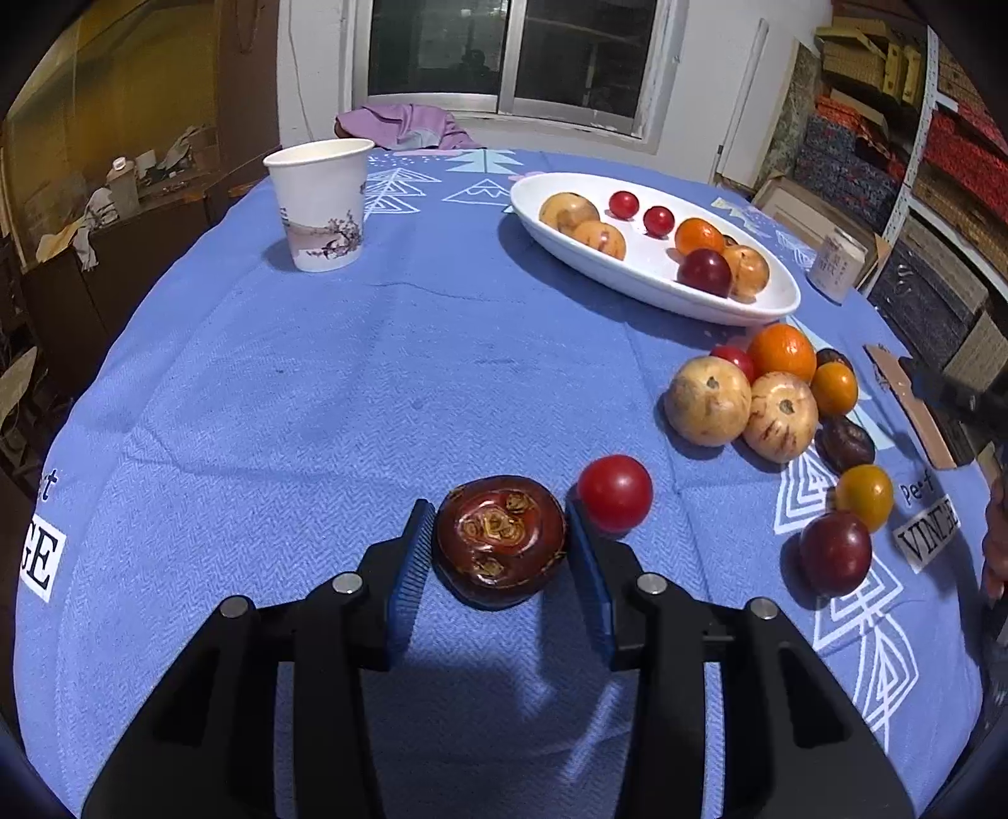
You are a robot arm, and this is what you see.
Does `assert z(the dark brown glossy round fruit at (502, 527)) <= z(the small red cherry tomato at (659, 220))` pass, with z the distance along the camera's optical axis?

Yes

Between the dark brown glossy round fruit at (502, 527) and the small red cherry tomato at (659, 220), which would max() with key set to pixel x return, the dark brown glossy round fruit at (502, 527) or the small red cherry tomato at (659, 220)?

The small red cherry tomato

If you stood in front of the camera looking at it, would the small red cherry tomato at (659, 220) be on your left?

Yes

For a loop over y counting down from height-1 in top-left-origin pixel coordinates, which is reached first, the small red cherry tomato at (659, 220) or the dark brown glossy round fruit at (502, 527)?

The dark brown glossy round fruit

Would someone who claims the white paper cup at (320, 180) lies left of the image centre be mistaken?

No

